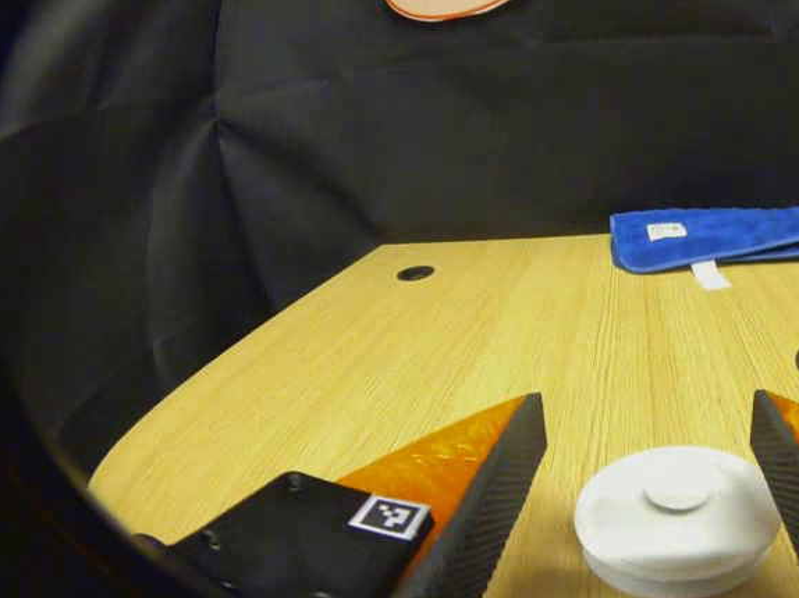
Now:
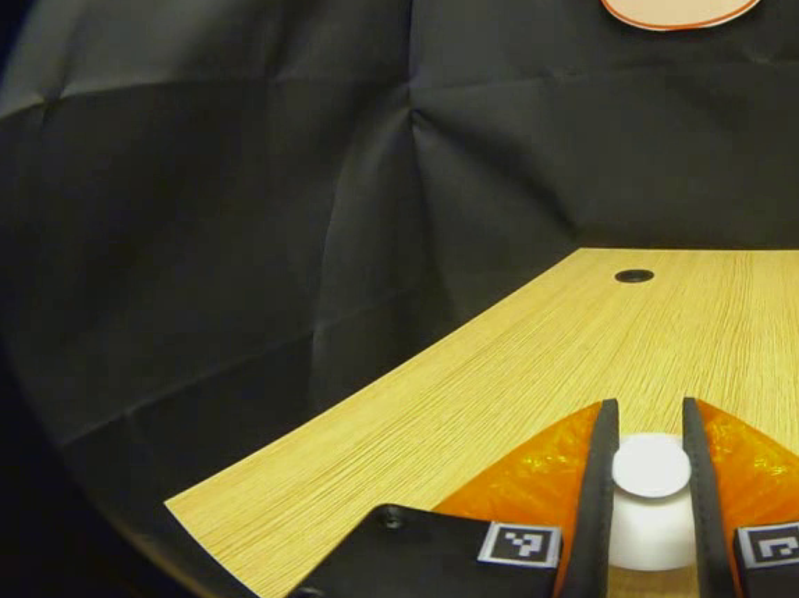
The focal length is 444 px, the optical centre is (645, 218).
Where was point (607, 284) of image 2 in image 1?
[388, 283]
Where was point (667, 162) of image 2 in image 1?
[442, 155]
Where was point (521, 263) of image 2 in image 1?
[326, 264]
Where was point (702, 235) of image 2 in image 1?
[486, 227]
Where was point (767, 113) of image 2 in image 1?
[536, 98]
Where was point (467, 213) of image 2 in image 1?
[272, 218]
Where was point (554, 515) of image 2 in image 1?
on the gripper
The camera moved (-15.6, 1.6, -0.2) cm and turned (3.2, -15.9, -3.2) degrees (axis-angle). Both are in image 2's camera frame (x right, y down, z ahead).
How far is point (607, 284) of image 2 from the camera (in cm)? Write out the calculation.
Same point in image 1: (388, 283)
Lens distortion: too large to triangulate
Depth ~ 61.6 cm
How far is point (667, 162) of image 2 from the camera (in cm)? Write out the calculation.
Same point in image 1: (442, 155)
Lens distortion: too large to triangulate
Depth ~ 69.6 cm
